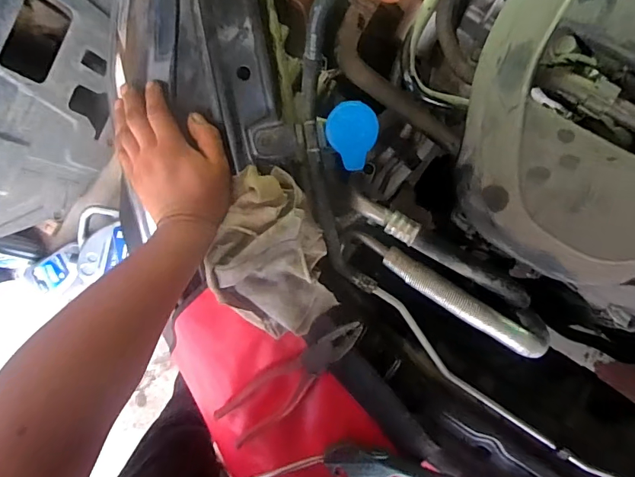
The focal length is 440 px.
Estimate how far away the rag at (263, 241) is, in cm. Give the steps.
Edges: (274, 166), (274, 337)
Actual size parallel to the image plane ≈ 17.3 cm
Size in pixels = 337 - 166 = 171 px
Distance = focal length * actual size / size in pixels = 440 * 17.3 / 171 = 44.5 cm
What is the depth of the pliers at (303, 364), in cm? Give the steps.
Edges: (220, 418), (349, 322)
Actual size parallel to the image plane ≈ 17.6 cm
Size in pixels = sqrt((349 - 220)^2 + (418 - 322)^2) = 161 px
Distance = focal length * actual size / size in pixels = 440 * 17.6 / 161 = 48.1 cm
